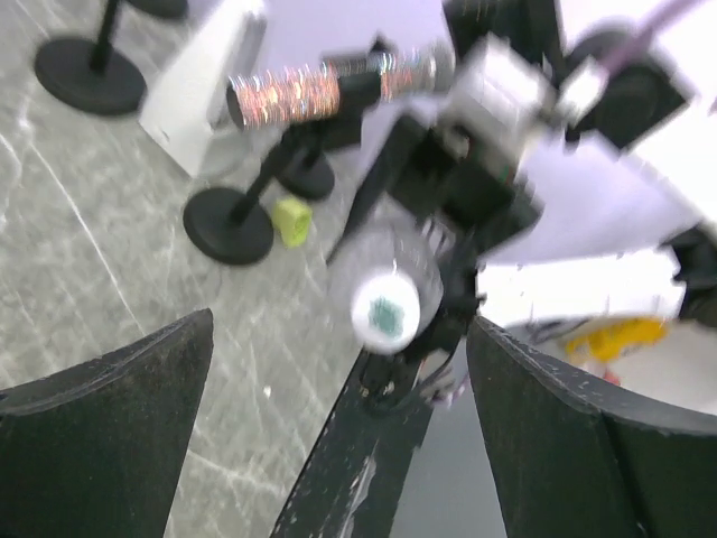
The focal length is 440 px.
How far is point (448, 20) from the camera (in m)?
0.286
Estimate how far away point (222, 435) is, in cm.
40.4
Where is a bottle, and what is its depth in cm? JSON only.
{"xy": [384, 277], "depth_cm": 17.9}
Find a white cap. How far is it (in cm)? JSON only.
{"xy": [384, 305], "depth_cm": 17.8}
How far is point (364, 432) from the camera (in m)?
0.496
